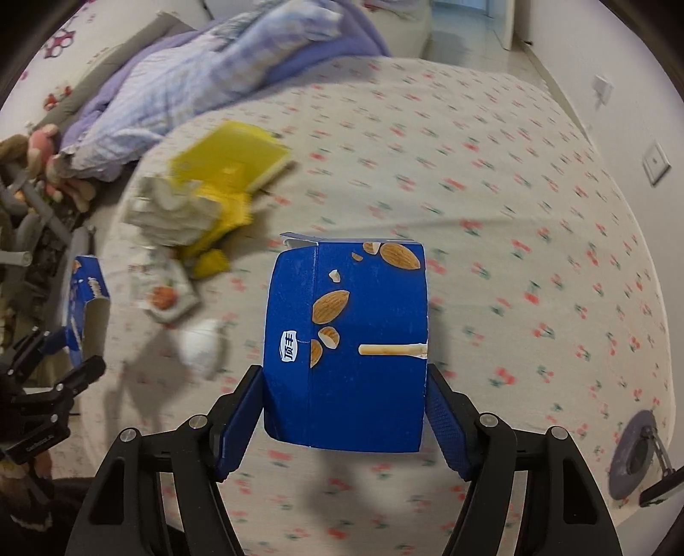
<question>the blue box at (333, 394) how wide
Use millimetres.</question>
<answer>70 mm</answer>
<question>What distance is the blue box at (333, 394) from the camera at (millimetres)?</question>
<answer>104 mm</answer>
